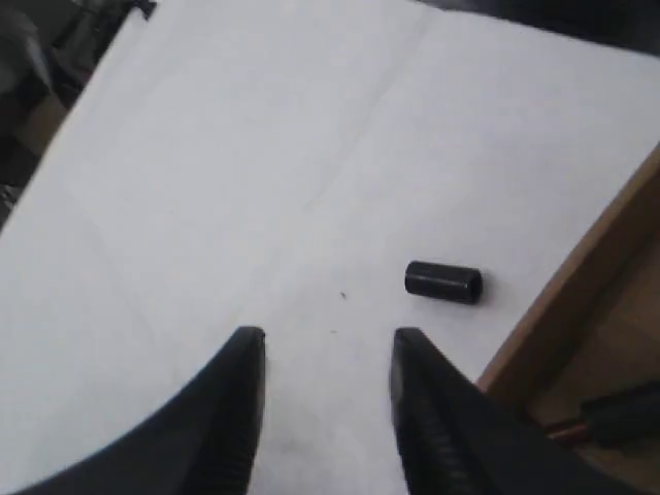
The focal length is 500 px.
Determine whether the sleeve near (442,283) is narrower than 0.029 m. Yep.
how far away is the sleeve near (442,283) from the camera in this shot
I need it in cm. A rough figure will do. Estimated at 24 cm.
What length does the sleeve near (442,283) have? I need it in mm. 38 mm, roughly.
